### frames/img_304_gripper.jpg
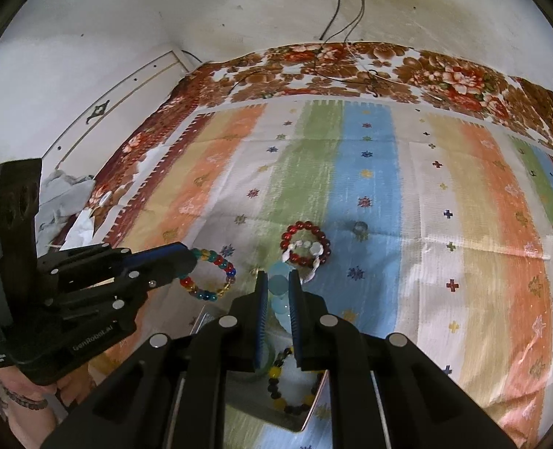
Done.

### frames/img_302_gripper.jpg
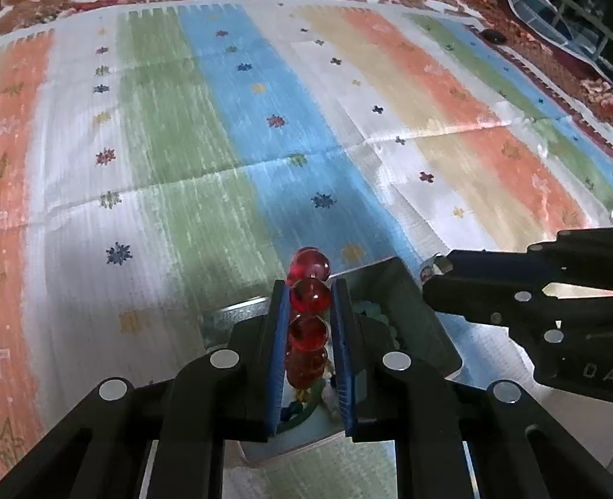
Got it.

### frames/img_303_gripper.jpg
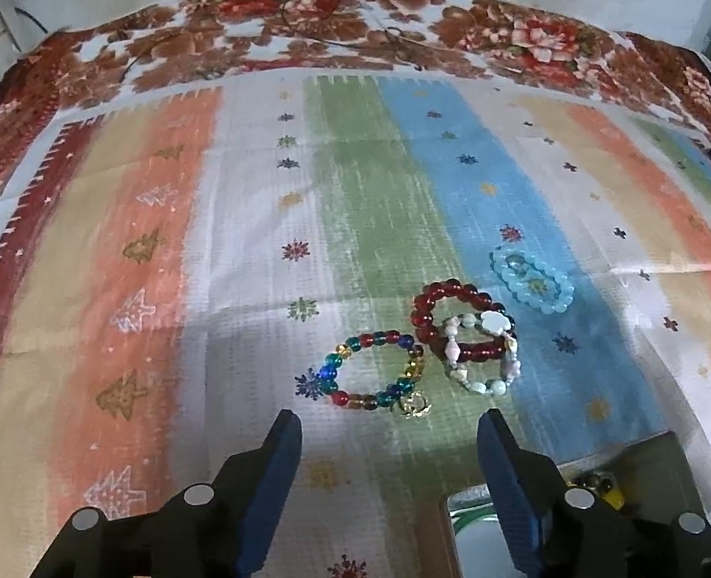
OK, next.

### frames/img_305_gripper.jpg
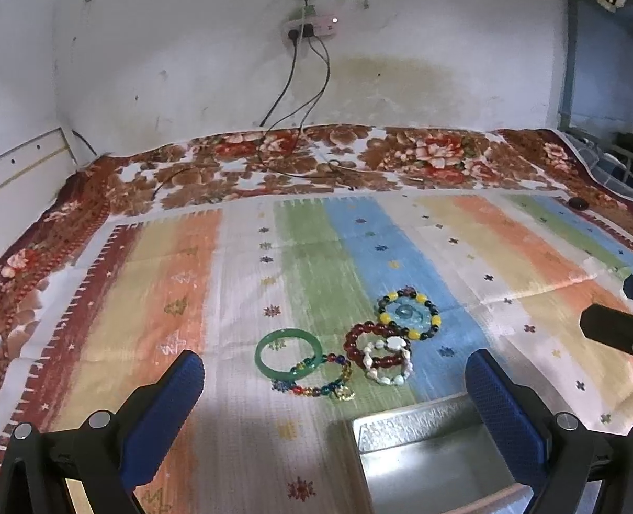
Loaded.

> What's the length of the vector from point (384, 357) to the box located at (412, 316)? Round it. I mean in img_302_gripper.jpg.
17 cm
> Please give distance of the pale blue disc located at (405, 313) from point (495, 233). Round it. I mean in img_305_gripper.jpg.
33 cm
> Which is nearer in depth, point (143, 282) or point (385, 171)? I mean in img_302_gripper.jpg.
Point (143, 282)
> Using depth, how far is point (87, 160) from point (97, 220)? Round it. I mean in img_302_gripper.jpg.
8 cm
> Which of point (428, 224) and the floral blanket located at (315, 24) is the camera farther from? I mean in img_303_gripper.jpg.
The floral blanket located at (315, 24)
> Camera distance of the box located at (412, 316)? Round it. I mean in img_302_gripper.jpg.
24 cm
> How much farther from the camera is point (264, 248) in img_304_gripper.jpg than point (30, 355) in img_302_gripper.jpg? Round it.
13 cm
